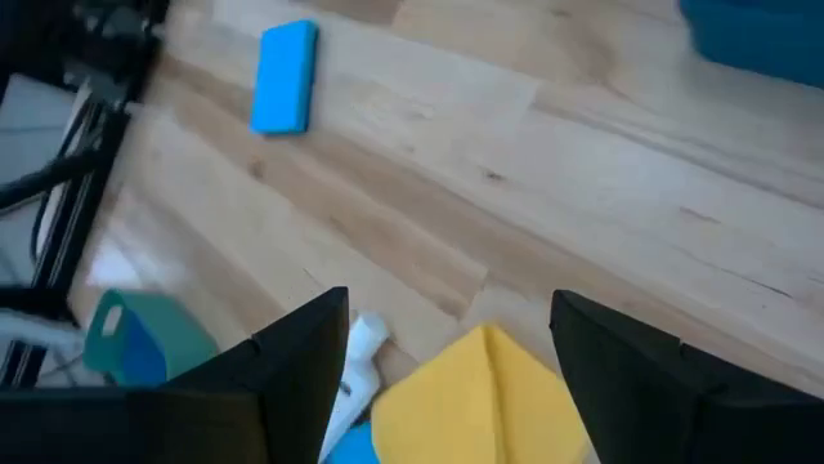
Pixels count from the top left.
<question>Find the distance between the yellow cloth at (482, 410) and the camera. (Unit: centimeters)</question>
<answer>27.1</answer>
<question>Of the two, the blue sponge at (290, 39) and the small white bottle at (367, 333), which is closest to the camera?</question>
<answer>small white bottle</answer>
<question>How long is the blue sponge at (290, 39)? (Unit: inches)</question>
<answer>4.2</answer>
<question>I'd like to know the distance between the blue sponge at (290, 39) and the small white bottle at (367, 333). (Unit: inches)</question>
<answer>11.3</answer>
